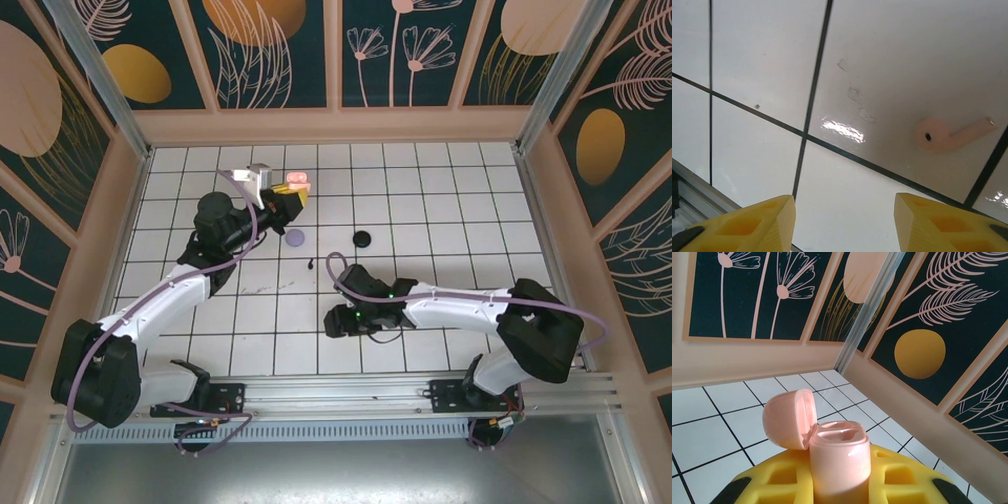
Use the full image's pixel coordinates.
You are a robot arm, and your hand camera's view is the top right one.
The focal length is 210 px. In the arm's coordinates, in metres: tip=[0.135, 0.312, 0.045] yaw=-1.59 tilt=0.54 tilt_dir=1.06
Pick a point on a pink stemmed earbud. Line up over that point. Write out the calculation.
Pink stemmed earbud: at (945, 135)
Where the gripper would land: (871, 175)
Error right in the image ≈ 0.037 m
Error up in the image ≈ 0.028 m
Image right, in the arm's axes = (cos(yaw), sin(yaw)) = (cos(-1.59), sin(-1.59)) = (-0.019, -1.000)
Image up, in the arm's axes = (-sin(yaw), cos(yaw)) = (1.000, -0.019)
Move = error right · image right + error up · image up = 0.037 · (-0.019, -1.000) + 0.028 · (1.000, -0.019) = (0.027, -0.038) m
Goal = tip + move = (0.135, 0.312) + (0.027, -0.038) = (0.162, 0.274) m
Distance to move = √(0.027² + (-0.038)²) = 0.047 m
Lined up before the move (within 0.02 m)? 0.047 ≥ 0.02, so no
